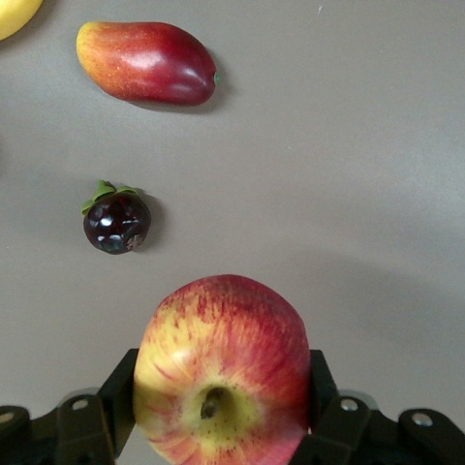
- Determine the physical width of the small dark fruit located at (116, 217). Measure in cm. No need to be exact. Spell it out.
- Six centimetres.
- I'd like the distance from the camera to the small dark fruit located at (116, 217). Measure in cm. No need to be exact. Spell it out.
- Thirty-four centimetres.
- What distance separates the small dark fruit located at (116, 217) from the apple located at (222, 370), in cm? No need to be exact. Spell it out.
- Twenty-five centimetres.
